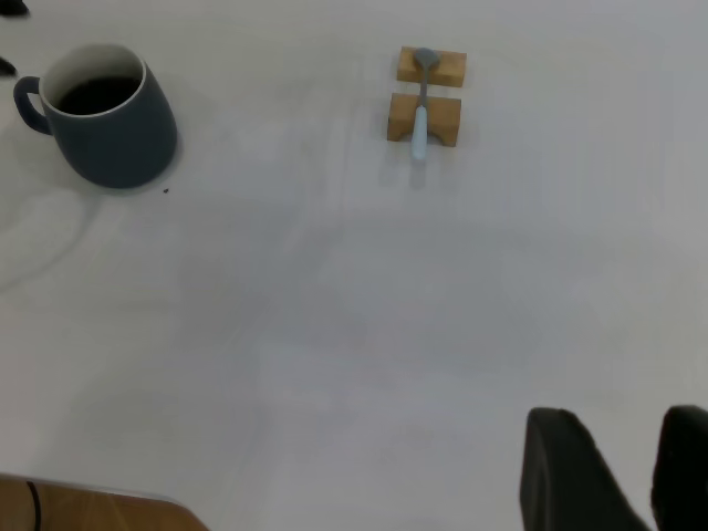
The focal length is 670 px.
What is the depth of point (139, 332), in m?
0.496
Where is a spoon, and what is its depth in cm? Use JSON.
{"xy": [419, 133], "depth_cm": 54.8}
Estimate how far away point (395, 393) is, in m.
0.474
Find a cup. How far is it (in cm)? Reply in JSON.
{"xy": [111, 133], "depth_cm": 50.0}
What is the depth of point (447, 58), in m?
0.616
